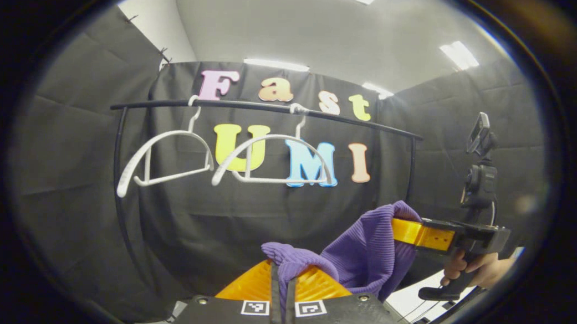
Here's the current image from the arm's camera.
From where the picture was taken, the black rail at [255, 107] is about 37.4 cm away.
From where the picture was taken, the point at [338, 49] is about 195.8 cm away.
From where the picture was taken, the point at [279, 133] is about 106.8 cm away.
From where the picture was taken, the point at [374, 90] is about 124.2 cm away.
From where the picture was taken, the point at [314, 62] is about 239.3 cm away.
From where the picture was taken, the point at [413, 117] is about 114.8 cm away.
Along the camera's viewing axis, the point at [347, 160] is 110.5 cm out.
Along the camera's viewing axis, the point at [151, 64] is 79.0 cm out.
